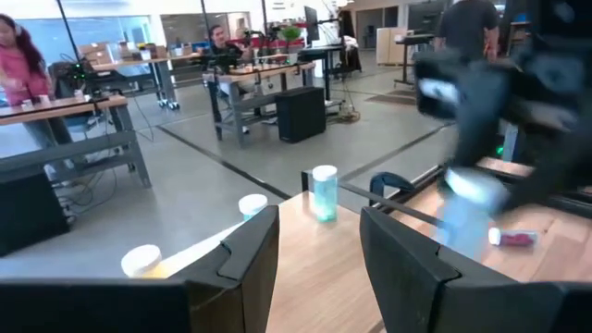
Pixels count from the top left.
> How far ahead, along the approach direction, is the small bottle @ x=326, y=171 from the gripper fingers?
About 21.6 cm
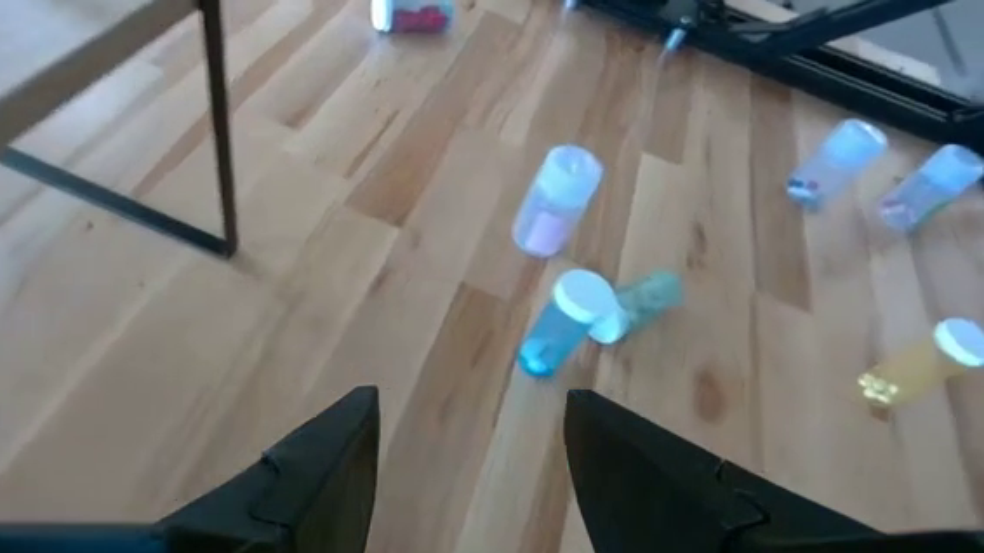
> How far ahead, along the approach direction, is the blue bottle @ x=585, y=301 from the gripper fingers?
About 14.2 cm
